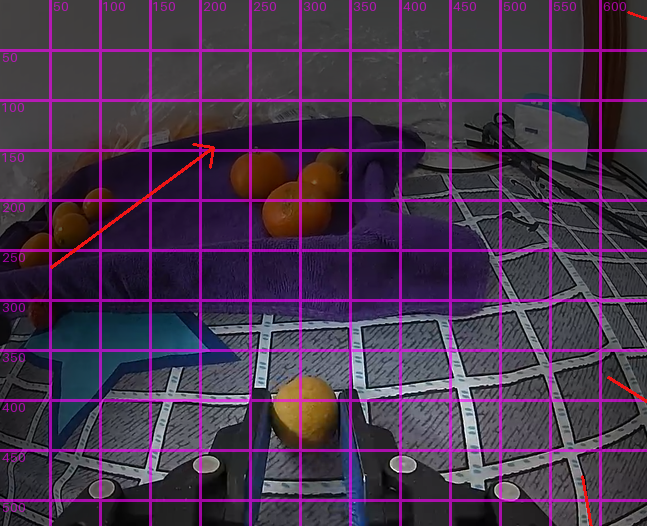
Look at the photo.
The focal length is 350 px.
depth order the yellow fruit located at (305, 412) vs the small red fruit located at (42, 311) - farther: the small red fruit
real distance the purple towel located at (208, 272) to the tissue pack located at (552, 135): 36.6 centimetres
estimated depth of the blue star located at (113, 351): 16.1 centimetres
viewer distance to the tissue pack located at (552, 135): 29.8 centimetres
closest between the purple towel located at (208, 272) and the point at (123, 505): the point at (123, 505)
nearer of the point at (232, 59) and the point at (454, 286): the point at (454, 286)
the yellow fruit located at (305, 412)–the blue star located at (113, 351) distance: 12.6 centimetres
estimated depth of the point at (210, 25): 37.9 centimetres
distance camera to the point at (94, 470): 10.5 centimetres
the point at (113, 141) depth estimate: 39.5 centimetres
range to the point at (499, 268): 17.9 centimetres
